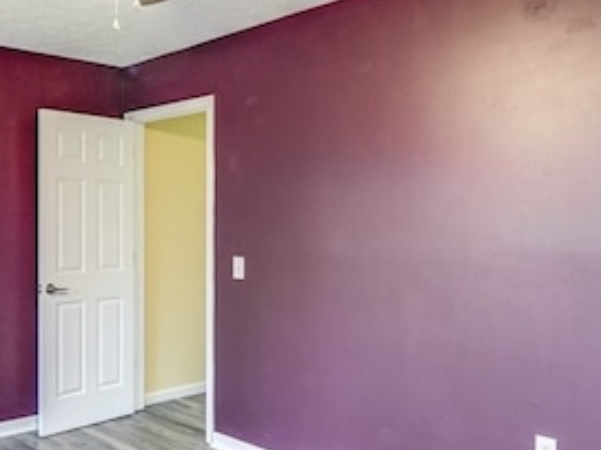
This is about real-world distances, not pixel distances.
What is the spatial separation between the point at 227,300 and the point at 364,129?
4.13 feet

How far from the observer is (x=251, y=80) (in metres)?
3.69

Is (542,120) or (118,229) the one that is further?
(118,229)

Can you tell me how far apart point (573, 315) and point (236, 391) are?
1804 millimetres

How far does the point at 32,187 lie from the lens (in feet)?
12.8

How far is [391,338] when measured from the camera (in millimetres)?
3122

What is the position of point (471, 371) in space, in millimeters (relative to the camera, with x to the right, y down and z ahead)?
(654, 590, 2892)

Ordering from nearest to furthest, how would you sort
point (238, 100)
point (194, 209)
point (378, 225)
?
point (378, 225)
point (238, 100)
point (194, 209)

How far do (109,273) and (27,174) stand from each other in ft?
2.72

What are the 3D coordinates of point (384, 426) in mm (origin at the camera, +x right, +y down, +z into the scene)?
(351, 905, 3137)

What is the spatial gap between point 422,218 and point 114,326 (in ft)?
7.18

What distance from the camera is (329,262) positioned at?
335cm

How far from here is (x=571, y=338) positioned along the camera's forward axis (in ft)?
8.76

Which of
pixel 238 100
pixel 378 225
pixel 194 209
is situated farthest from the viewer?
pixel 194 209

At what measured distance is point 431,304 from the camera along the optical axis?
3008 mm

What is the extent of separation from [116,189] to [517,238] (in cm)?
248

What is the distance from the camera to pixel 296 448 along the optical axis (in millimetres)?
3463

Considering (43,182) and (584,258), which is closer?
(584,258)

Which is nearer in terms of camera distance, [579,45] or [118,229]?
[579,45]

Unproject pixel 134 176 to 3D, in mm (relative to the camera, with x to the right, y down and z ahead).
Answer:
(-1116, -326, 4358)

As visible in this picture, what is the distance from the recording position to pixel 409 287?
307cm

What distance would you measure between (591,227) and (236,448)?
2132 millimetres

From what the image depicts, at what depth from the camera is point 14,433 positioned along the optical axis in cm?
376
